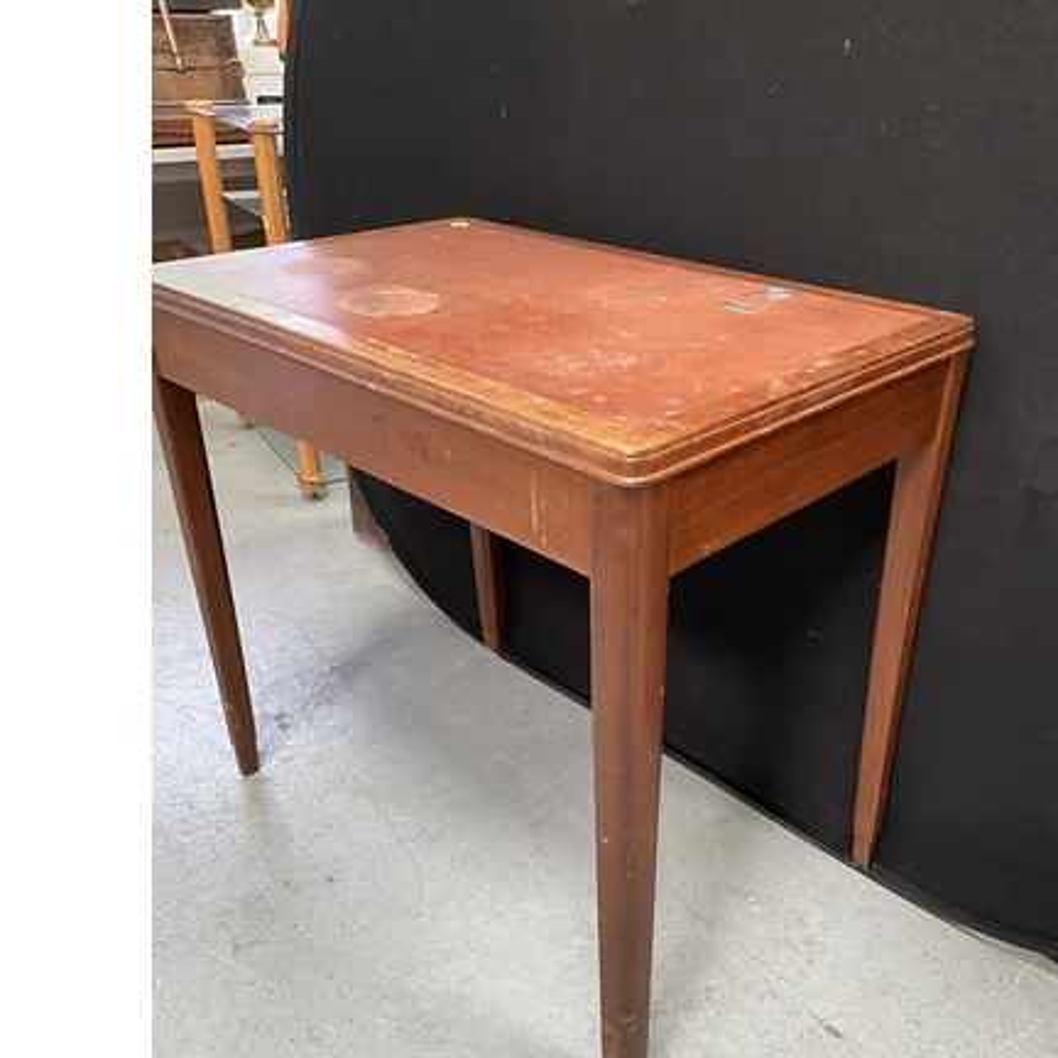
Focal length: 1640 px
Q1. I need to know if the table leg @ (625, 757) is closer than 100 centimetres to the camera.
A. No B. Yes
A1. A

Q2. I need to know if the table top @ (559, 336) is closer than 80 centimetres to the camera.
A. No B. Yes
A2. A

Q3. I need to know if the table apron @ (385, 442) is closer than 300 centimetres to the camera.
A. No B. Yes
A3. B

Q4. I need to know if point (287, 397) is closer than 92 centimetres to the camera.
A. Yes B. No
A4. B

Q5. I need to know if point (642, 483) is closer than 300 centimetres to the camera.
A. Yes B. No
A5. A

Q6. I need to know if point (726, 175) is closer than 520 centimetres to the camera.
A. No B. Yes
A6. B

